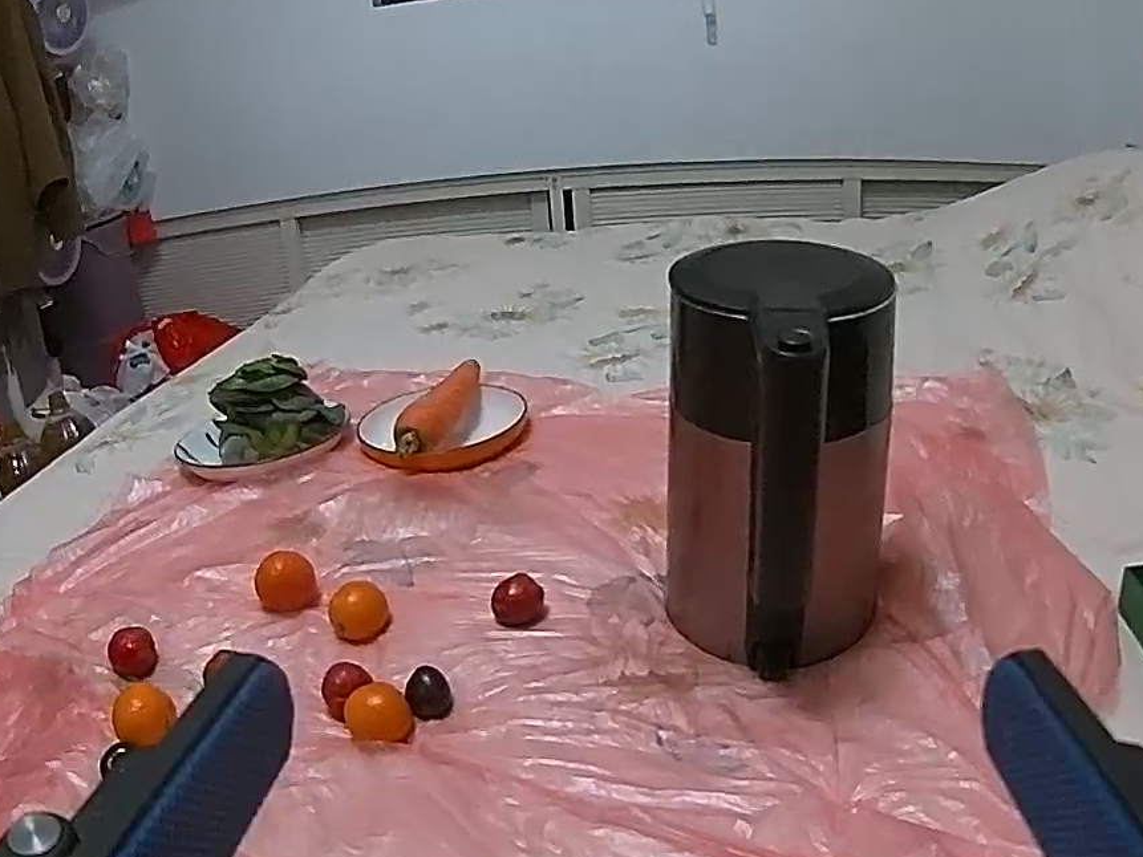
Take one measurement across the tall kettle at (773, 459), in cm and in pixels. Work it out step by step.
True size ≈ 12.8 cm
Edges: (668, 458), (886, 461)
Size in pixels = sqrt((886 - 668)^2 + (461 - 458)^2) = 218 px
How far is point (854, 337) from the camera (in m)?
0.408
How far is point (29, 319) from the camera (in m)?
1.733
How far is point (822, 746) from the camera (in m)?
0.395
